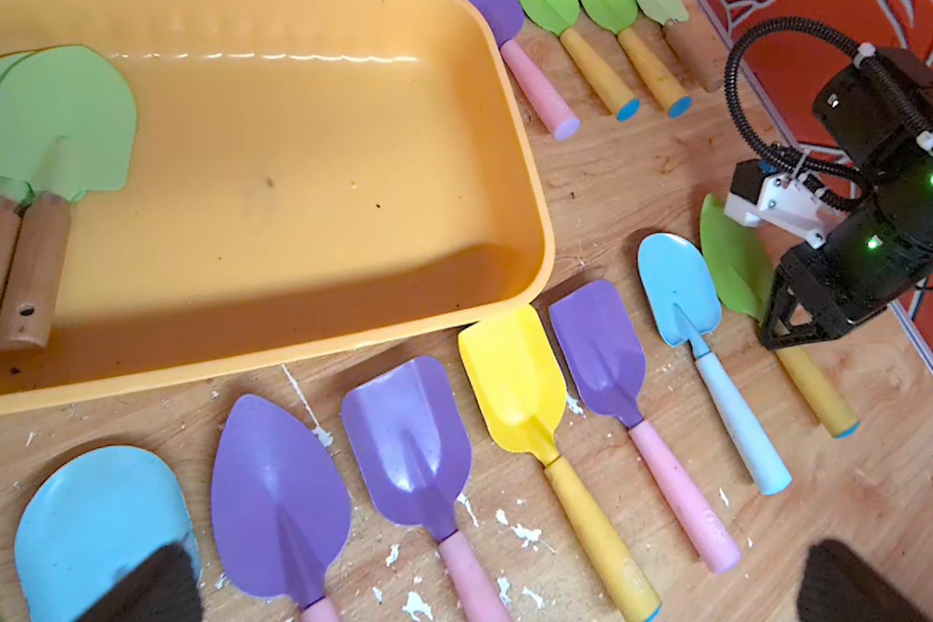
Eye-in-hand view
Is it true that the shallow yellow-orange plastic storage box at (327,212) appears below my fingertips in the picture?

no

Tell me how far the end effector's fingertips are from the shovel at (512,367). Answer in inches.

13.5 in

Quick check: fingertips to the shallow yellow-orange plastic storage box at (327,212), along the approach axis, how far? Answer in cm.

33.3 cm

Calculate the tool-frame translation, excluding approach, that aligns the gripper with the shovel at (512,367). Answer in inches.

0.5 in to the right, then 7.6 in down

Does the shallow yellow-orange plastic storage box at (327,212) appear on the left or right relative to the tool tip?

left

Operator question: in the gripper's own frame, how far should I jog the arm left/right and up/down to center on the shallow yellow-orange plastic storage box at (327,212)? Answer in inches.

4.6 in to the left, then 4.2 in down

